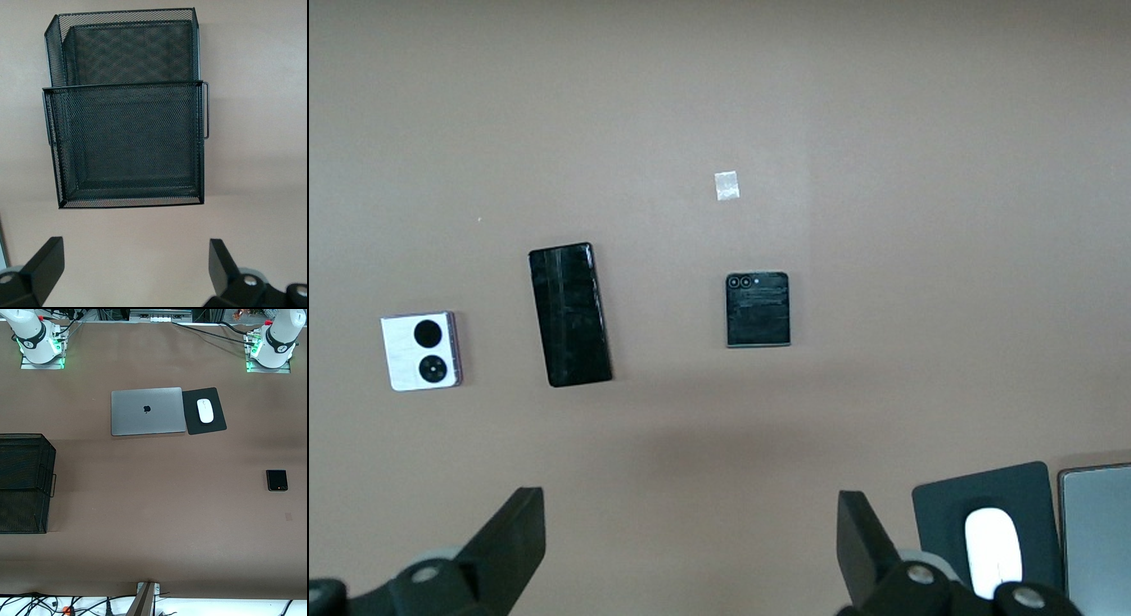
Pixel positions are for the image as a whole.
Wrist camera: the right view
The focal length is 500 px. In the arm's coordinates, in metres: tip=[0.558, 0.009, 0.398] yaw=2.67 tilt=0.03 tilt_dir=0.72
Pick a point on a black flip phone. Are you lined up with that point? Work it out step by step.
Black flip phone: pixel (757, 308)
Going straight down, the gripper lands at: (719, 328)
Error right in the picture ≈ 0.044 m
Error up in the picture ≈ 0.022 m
Picture right, in the arm's axes = (cos(yaw), sin(yaw)) = (cos(2.67), sin(2.67)) = (-0.891, 0.454)
Picture up, in the arm's axes = (-sin(yaw), cos(yaw)) = (-0.454, -0.891)
Move = error right × picture right + error up × picture up = 0.044 × (-0.891, 0.454) + 0.022 × (-0.454, -0.891) = (-0.049, 0.000) m
New position = tip + move = (0.558, 0.009) + (-0.049, 0.000) = (0.509, 0.009) m
Distance to move = √((-0.049)² + 0.000²) = 0.049 m
Lined up (within 0.02 m)? 0.049 ≥ 0.02, so no
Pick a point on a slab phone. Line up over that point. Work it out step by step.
Slab phone: pixel (570, 315)
Going straight down, the gripper lands at: (719, 328)
Error right in the picture ≈ -0.167 m
Error up in the picture ≈ 0.018 m
Picture right, in the arm's axes = (cos(yaw), sin(yaw)) = (cos(2.67), sin(2.67)) = (-0.891, 0.454)
Picture up, in the arm's axes = (-sin(yaw), cos(yaw)) = (-0.454, -0.891)
Move = error right × picture right + error up × picture up = -0.167 × (-0.891, 0.454) + 0.018 × (-0.454, -0.891) = (0.141, -0.092) m
New position = tip + move = (0.558, 0.009) + (0.141, -0.092) = (0.699, -0.083) m
Distance to move = √(0.141² + (-0.092)²) = 0.168 m
Lined up already (within 0.02 m)? 0.168 ≥ 0.02, so no
